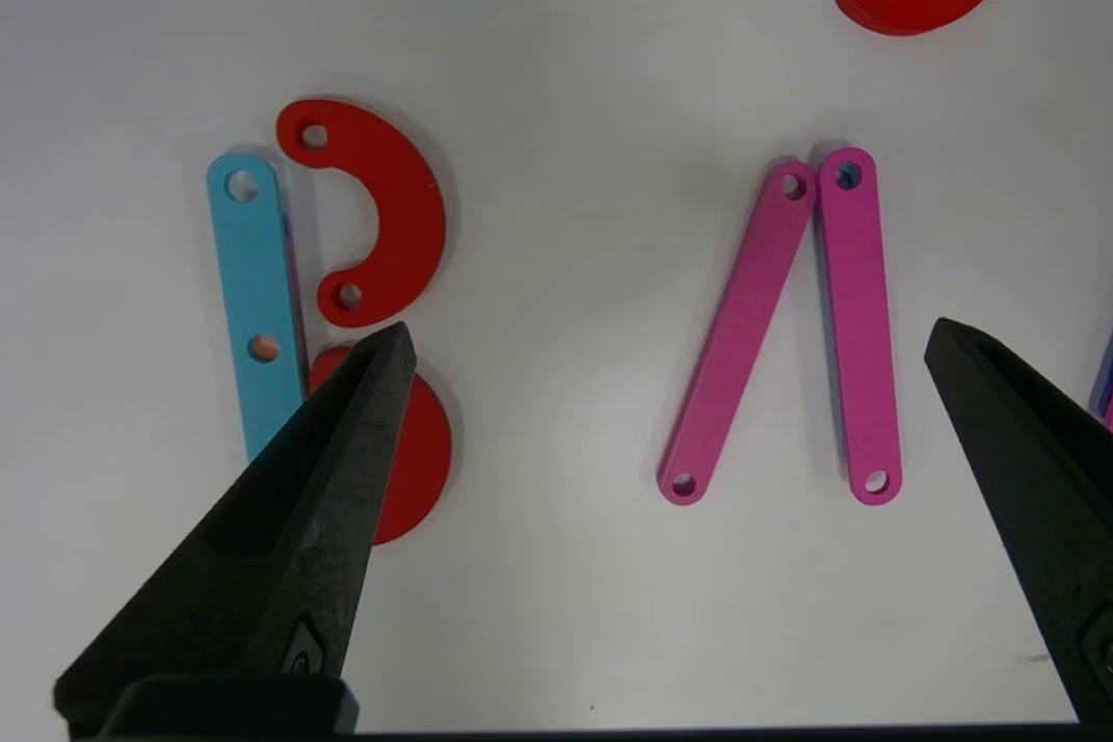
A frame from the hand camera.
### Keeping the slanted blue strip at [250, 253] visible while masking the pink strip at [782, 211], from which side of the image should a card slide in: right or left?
right

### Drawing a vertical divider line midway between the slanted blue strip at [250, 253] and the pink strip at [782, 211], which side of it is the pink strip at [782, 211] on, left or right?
right

